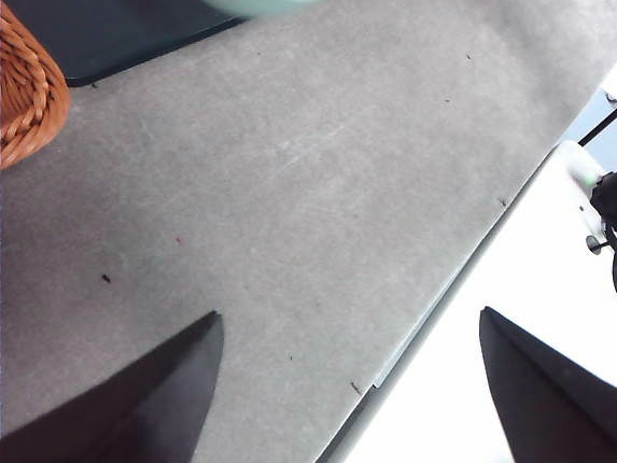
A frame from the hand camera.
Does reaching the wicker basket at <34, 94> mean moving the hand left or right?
left
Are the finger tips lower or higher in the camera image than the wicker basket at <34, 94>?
lower
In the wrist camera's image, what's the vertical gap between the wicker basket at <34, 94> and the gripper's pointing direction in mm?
40 mm up
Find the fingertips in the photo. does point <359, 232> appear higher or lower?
higher
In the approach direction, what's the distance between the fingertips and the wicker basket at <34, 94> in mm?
~123 mm
